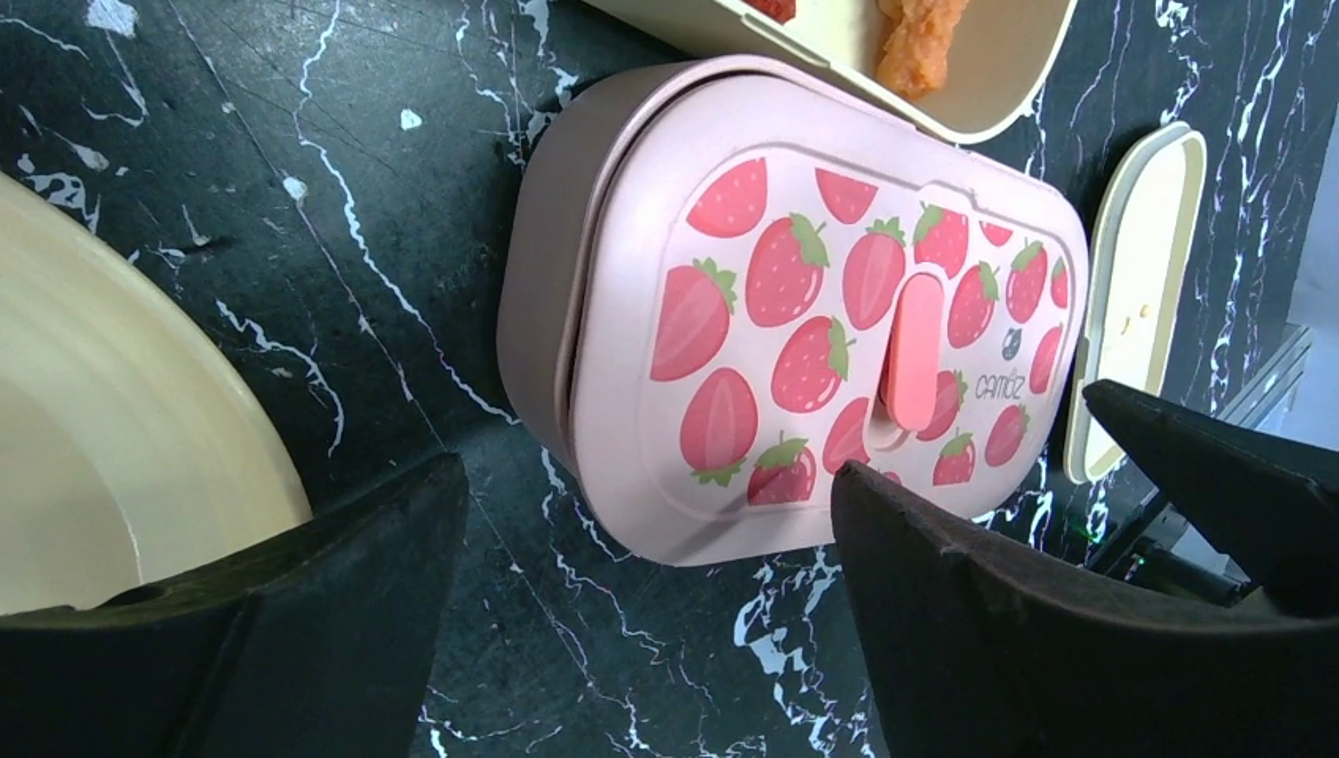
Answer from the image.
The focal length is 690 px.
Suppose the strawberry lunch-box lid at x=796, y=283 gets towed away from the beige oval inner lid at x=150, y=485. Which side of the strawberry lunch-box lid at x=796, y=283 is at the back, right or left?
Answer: Left
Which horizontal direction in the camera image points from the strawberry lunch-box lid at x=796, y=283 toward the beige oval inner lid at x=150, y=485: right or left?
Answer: Left
